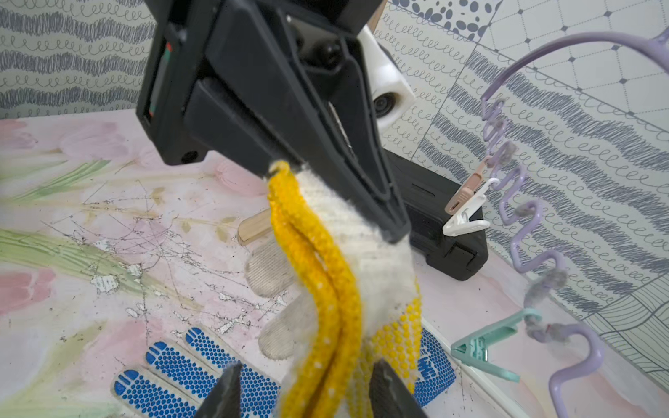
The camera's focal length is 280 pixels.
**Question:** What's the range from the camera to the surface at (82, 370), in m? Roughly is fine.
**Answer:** It's about 0.23 meters away.

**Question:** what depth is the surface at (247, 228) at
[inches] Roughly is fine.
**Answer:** It's roughly 15 inches from the lens.

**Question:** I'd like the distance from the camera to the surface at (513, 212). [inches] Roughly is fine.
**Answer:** Estimated at 22 inches.

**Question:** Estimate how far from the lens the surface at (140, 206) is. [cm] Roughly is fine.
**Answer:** Estimated at 37 centimeters.

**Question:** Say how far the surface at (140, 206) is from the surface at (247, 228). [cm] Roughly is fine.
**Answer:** Around 15 centimeters, point to point.

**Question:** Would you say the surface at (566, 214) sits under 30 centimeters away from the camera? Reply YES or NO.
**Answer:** NO

